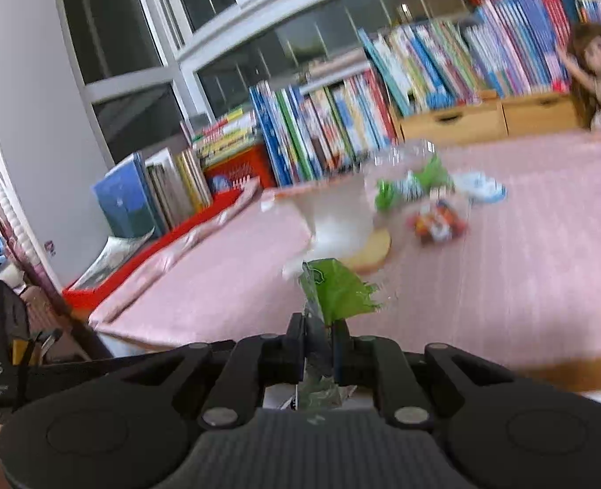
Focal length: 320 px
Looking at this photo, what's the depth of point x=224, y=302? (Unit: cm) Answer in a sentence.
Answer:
From the lens, point x=224, y=302 is about 41.3 centimetres away.
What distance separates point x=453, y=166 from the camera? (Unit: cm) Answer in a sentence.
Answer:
The distance from the camera to point x=453, y=166 is 54.6 centimetres.
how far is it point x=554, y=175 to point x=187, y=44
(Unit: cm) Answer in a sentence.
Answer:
The real-world distance between point x=554, y=175 and point x=187, y=44 is approximately 124.9 centimetres.
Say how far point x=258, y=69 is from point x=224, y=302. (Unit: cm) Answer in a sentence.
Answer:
The straight-line distance between point x=258, y=69 and point x=224, y=302 is 100.6 centimetres.
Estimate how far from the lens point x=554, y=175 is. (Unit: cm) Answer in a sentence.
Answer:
Seen from the camera, point x=554, y=175 lies at a depth of 35.7 centimetres.
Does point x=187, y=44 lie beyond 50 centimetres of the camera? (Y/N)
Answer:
Y
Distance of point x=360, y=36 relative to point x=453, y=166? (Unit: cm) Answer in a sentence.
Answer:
The 3D distance between point x=453, y=166 and point x=360, y=36 comes to 40.9 centimetres.
